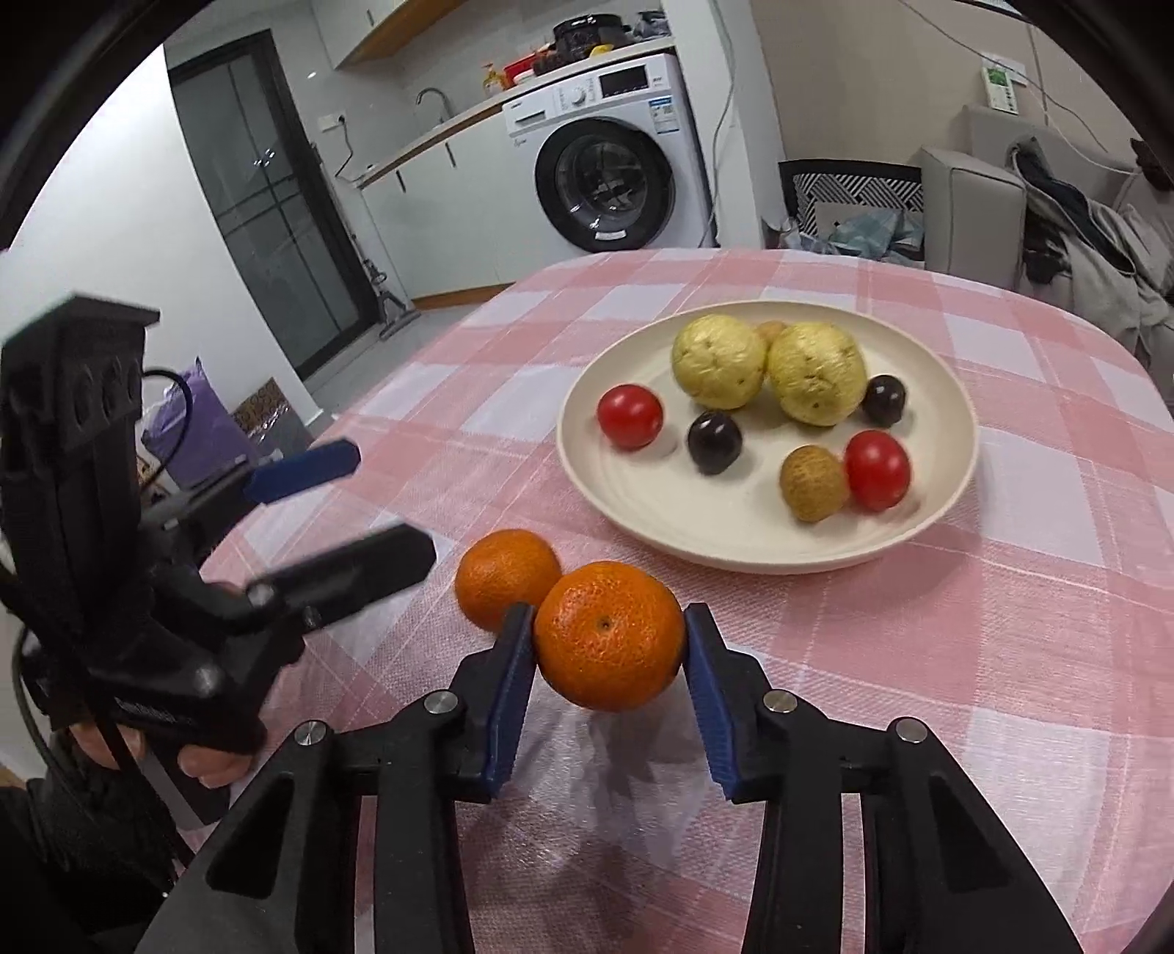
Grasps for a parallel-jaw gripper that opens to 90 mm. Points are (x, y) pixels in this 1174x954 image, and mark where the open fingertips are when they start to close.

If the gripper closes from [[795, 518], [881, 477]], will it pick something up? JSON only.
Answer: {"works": false, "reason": "too_narrow"}

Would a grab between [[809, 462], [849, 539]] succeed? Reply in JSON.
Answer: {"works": true}

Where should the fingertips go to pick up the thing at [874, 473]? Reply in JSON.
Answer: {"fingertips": [[751, 533], [922, 476]]}

